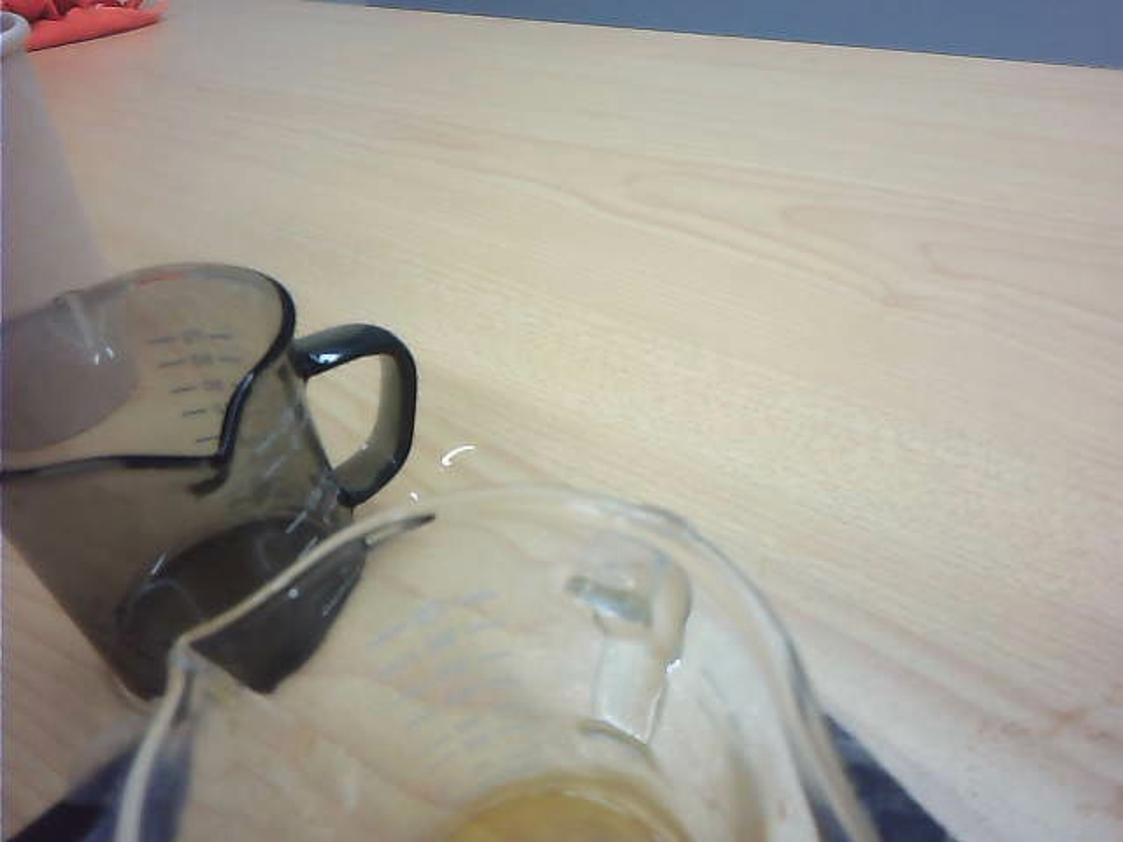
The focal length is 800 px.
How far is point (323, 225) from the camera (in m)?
0.31
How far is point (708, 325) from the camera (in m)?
0.23
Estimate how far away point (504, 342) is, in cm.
23.2
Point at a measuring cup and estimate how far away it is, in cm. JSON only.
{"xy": [158, 507], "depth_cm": 11.3}
